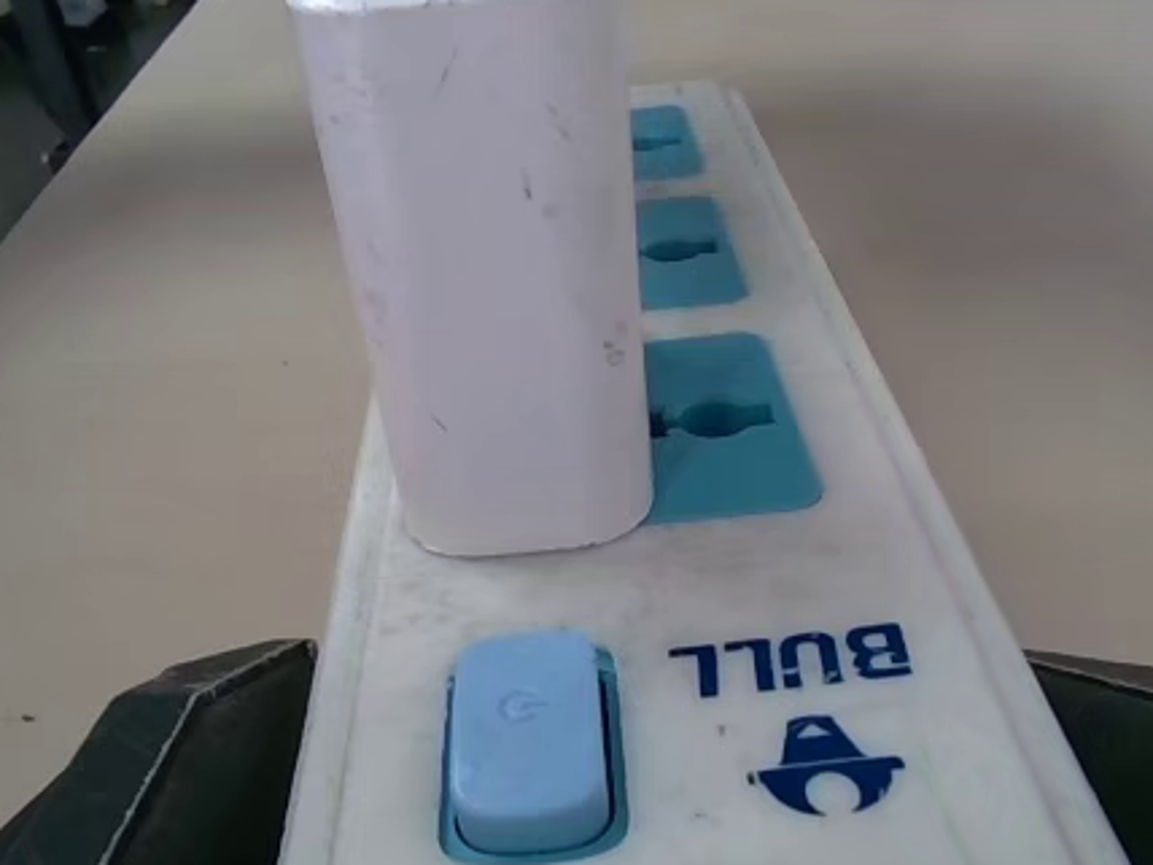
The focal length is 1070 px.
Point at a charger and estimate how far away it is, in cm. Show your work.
Location: (488, 254)
Opposite edges: (344, 247), (637, 230)
Span in pixels = sqrt((637 - 344)^2 + (247 - 230)^2) = 293 px
Real span ≈ 2.1 cm
Depth = focal length * real span / span in pixels = 1070 * 2.1 / 293 = 7.7 cm
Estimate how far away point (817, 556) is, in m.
0.085
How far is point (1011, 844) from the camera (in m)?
0.065
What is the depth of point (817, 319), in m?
0.115
